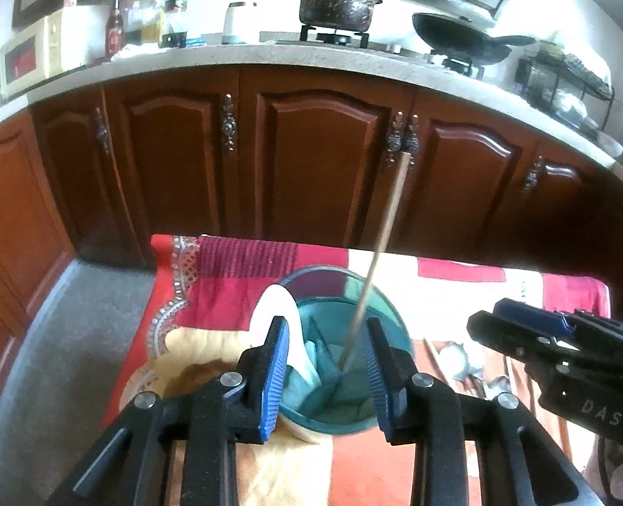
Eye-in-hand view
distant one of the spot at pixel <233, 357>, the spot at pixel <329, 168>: spot at pixel <329, 168>
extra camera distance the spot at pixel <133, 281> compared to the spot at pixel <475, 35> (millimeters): 463
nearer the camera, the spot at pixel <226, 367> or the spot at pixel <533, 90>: spot at pixel <226, 367>
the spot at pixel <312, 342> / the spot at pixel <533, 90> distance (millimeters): 1384
